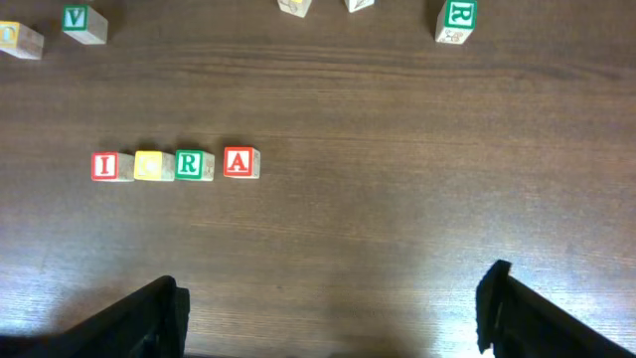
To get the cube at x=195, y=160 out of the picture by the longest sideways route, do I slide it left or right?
right
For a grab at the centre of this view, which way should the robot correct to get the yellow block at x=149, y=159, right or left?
left
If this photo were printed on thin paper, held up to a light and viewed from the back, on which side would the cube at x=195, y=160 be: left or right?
right
